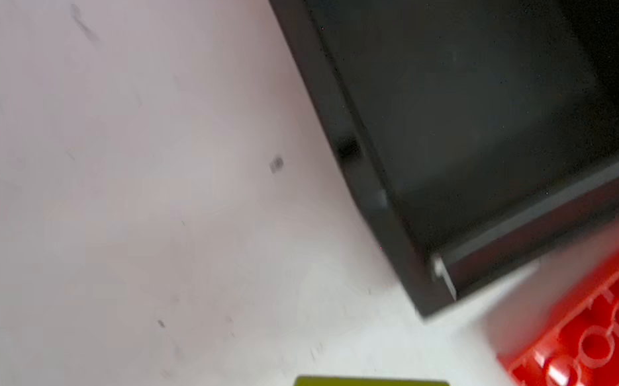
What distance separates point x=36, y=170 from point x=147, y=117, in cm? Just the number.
6
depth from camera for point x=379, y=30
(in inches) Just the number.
8
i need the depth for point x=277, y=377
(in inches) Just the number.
8
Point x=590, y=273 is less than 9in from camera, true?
yes
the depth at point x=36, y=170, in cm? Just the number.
24
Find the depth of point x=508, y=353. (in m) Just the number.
0.18
